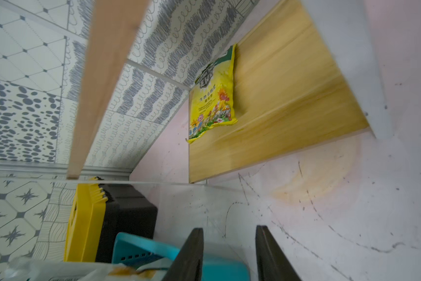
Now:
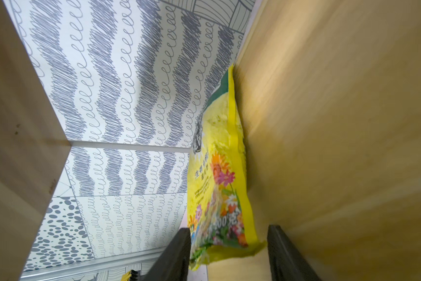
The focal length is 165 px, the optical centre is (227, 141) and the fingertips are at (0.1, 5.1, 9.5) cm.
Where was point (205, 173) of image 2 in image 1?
[209, 98]
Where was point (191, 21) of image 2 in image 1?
out of view
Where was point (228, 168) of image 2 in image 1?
[227, 95]
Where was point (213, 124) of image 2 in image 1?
[221, 74]
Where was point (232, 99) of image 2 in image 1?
[232, 65]
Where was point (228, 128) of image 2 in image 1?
[228, 79]
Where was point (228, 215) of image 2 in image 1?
[225, 110]
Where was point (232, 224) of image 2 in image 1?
[227, 113]
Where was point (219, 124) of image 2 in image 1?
[224, 75]
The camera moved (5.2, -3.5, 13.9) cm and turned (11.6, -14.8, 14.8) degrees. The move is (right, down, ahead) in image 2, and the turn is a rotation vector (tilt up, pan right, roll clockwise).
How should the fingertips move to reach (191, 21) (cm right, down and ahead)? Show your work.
In image 1: out of view, so can't triangulate
Depth by eye ≈ 23.9 cm
Right of the camera ≈ -5.2 cm
Down from the camera ≈ -16.2 cm
From the fingertips = (right, down, depth) − fingertips = (-5.2, -16.2, 23.9) − (0.1, 5.1, 9.5) = (-5.3, -21.3, 14.4) cm
Between the fingers? no
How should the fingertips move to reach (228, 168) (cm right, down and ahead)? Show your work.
In image 1: (227, 95)
Lens distortion: small, but non-square pixels can throw off triangulation
Depth by eye ≈ 10.6 cm
Right of the camera = (x − centre x) × depth ÷ focal length = (228 − 227) × 10.6 ÷ 165 = 0.1 cm
Down from the camera = (y − centre y) × depth ÷ focal length = (168 − 141) × 10.6 ÷ 165 = 1.7 cm
From the fingertips = (right, down, depth) − fingertips = (0.1, 1.7, 10.6) − (0.1, 5.1, 9.5) = (0.0, -3.4, 1.1) cm
Between the fingers? no
